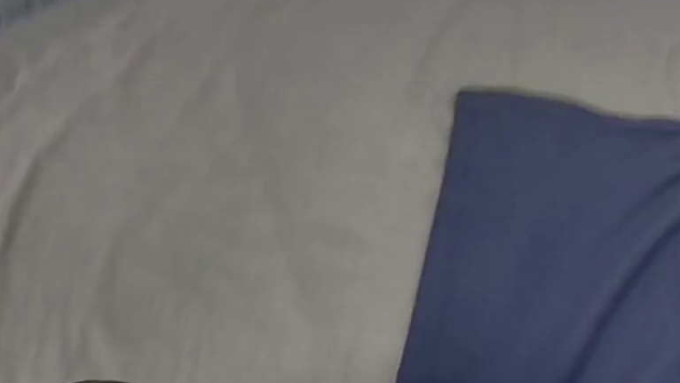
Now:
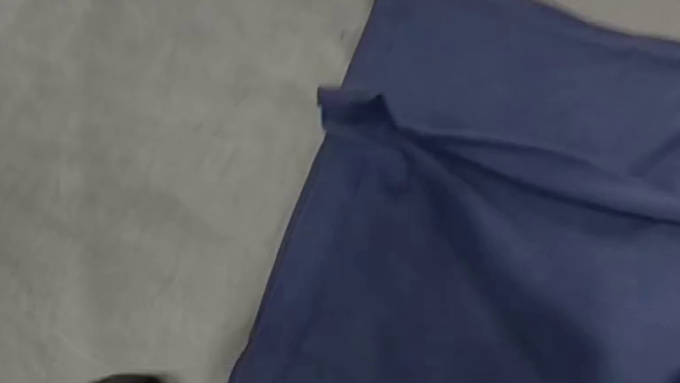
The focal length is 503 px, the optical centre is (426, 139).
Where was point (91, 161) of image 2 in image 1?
[281, 207]
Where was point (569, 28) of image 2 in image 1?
[590, 118]
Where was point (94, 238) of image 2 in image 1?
[296, 252]
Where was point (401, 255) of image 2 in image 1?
[504, 251]
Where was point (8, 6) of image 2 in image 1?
[168, 107]
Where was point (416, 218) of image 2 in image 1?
[510, 231]
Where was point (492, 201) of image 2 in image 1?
[555, 220]
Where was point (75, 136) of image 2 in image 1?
[263, 193]
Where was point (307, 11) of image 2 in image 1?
[411, 115]
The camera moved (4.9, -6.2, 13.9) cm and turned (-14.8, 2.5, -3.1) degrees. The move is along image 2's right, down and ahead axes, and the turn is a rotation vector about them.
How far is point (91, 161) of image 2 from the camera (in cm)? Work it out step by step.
In image 1: (281, 207)
Lens distortion: too large to triangulate
Estimated depth: about 22.8 cm
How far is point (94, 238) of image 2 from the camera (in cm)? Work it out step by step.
In image 1: (296, 252)
Lens distortion: too large to triangulate
Estimated depth: about 20.1 cm
